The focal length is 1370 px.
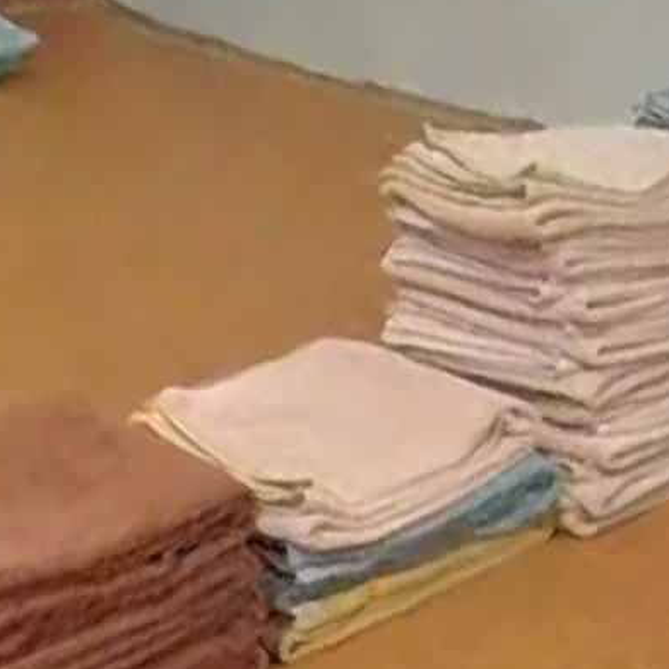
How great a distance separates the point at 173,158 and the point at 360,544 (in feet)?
3.665

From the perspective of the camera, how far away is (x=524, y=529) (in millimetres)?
708

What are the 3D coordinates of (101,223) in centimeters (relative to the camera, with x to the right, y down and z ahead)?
(-27.4, -13.1, 170.7)

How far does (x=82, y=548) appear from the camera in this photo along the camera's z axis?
1.841 ft

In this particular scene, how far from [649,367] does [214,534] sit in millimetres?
273

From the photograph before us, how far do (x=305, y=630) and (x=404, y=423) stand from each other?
129mm

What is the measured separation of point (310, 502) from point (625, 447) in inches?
7.63

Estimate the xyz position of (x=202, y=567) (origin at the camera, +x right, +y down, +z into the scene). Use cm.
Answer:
(-5.5, 9.9, 58.6)

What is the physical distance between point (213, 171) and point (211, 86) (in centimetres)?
10.9

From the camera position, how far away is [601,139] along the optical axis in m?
0.803

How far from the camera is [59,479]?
0.618 meters

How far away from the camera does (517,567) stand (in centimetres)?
69.0

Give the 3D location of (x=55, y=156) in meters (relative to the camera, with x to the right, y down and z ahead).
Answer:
(-0.325, -0.208, 1.702)

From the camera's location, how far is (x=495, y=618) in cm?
65.9

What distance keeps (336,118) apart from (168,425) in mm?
953

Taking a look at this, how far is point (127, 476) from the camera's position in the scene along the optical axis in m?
0.610

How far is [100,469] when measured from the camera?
617 millimetres

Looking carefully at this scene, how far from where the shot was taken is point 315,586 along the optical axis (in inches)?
25.35
